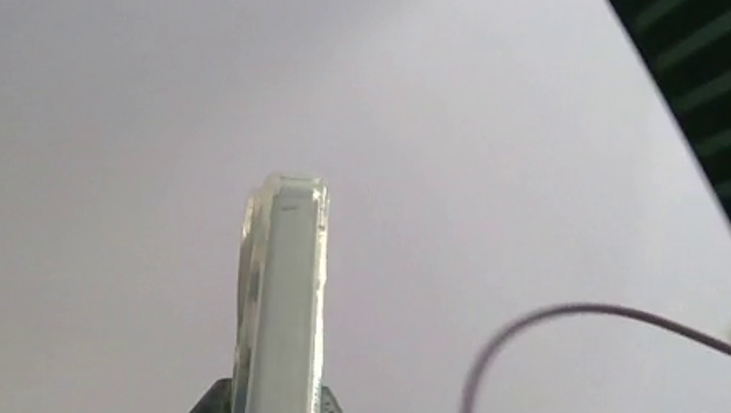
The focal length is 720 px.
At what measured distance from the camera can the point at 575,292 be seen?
0.81 m

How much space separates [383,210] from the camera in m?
0.79

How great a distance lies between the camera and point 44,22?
2.530 ft

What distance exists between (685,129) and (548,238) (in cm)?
203.4

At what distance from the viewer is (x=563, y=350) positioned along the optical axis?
786 millimetres

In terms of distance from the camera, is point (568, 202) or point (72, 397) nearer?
point (72, 397)

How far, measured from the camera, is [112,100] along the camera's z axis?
764mm

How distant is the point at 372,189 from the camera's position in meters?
0.79

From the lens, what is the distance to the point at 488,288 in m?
0.79

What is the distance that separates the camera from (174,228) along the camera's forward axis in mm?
742

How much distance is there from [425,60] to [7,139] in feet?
1.53

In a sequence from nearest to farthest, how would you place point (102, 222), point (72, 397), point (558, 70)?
point (72, 397), point (102, 222), point (558, 70)

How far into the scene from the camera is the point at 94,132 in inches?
29.59

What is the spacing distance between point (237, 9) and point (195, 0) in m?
0.05

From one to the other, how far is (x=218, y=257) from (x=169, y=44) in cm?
24.4

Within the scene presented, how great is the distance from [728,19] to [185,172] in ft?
6.74

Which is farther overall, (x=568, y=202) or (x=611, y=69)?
(x=611, y=69)

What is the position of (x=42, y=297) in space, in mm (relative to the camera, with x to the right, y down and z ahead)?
(-329, 92, 698)

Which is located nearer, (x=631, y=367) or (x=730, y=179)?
(x=631, y=367)

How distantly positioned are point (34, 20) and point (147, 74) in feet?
0.44

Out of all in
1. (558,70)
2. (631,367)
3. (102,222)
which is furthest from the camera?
(558,70)

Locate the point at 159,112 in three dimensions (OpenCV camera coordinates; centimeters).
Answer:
(-22.4, -10.1, 77.1)

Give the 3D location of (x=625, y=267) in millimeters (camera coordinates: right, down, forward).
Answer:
(291, 70, 825)
